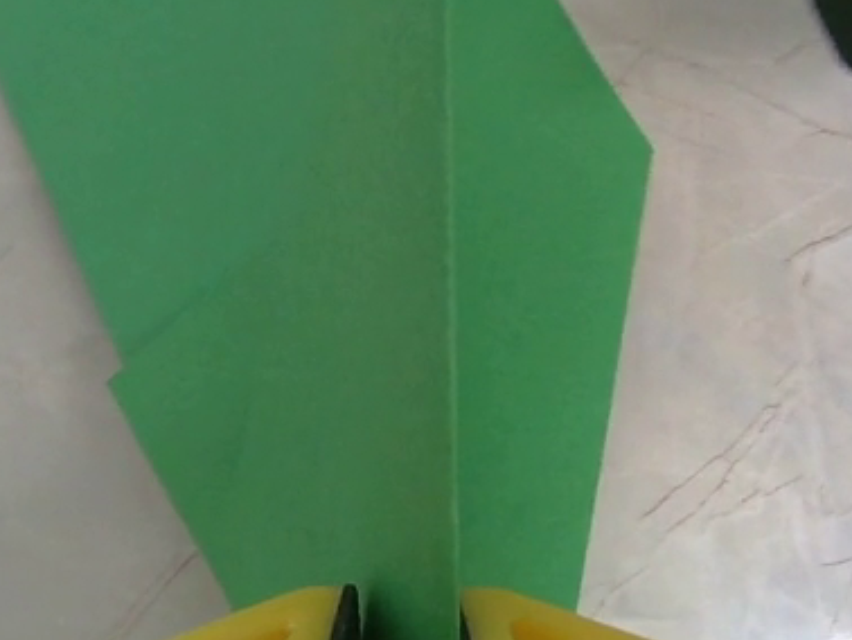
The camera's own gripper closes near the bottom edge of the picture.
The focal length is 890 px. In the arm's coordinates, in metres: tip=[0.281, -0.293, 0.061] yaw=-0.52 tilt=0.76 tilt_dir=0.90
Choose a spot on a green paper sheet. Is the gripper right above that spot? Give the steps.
Green paper sheet: pixel (393, 235)
Where the gripper would land: (400, 635)
Error right in the picture ≈ 0.003 m
Error up in the picture ≈ 0.053 m
Picture right, in the arm's axes = (cos(yaw), sin(yaw)) = (cos(-0.52), sin(-0.52)) = (0.868, -0.497)
Picture up, in the arm's axes = (-sin(yaw), cos(yaw)) = (0.497, 0.868)
Move = error right × picture right + error up × picture up = 0.003 × (0.868, -0.497) + 0.053 × (0.497, 0.868) = (0.029, 0.045) m
Target = tip + move = (0.281, -0.293) + (0.029, 0.045) = (0.310, -0.248) m
Distance to move = √(0.029² + 0.045²) = 0.054 m
Lined up (within 0.02 m)? 0.054 ≥ 0.02, so no
